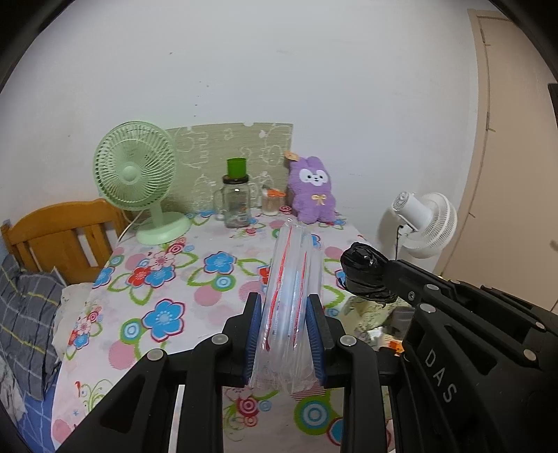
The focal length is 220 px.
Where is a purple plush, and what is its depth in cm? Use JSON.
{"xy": [309, 178], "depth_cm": 61.5}
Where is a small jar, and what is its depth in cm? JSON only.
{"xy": [272, 199], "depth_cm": 62.7}
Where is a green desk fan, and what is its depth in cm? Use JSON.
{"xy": [134, 166], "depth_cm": 35.2}
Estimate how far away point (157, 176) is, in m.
0.397
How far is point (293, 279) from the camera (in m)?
0.118
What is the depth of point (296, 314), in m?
0.109
